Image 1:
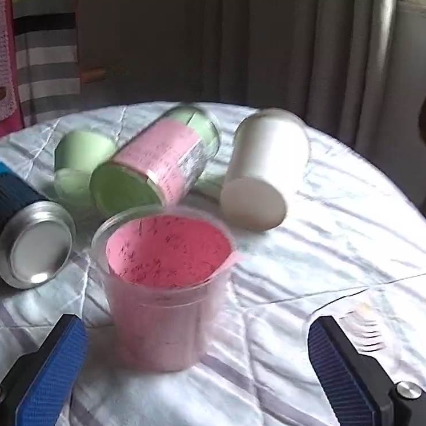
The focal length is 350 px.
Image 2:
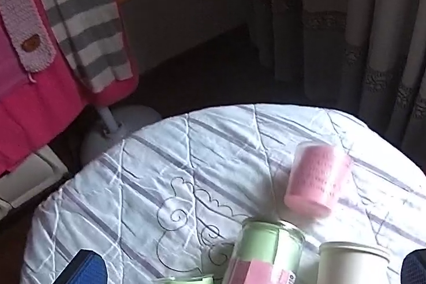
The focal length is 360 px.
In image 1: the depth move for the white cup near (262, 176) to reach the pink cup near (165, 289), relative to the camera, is closer
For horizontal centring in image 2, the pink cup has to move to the left.
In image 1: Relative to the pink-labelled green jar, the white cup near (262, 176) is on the right in the image.
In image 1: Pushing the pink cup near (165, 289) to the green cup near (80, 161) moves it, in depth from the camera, farther
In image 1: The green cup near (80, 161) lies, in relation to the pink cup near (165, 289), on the left side of it in the image.
